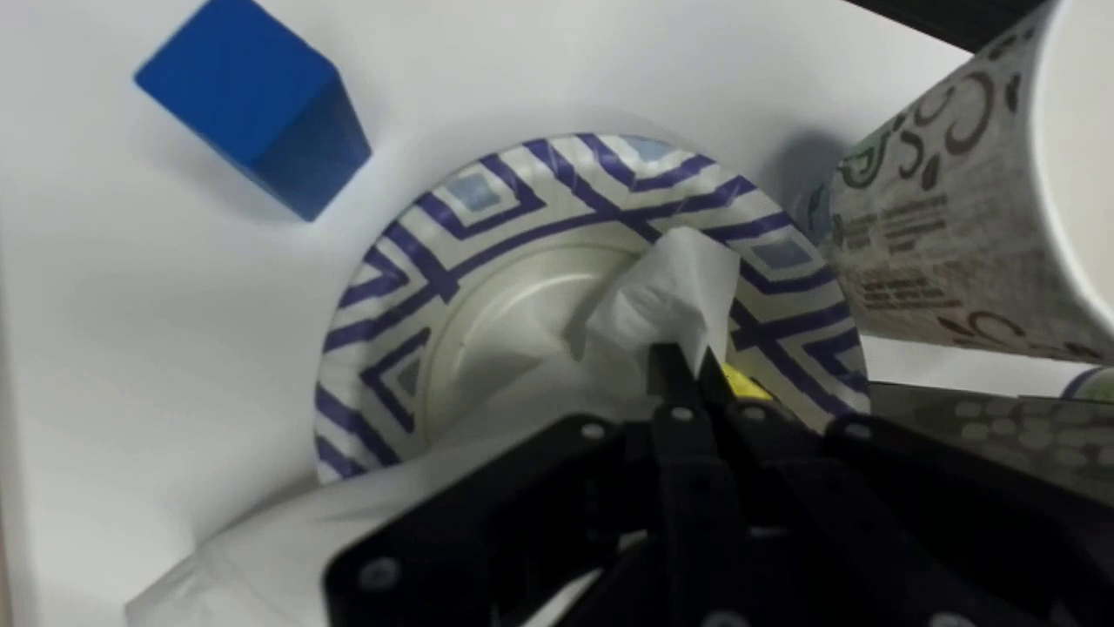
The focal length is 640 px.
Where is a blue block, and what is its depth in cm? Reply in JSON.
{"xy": [253, 97], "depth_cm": 14.0}
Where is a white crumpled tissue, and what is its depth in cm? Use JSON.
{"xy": [657, 300], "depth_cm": 17.3}
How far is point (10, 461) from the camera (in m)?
0.184
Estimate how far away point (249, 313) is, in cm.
19.9
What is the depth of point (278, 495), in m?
0.198
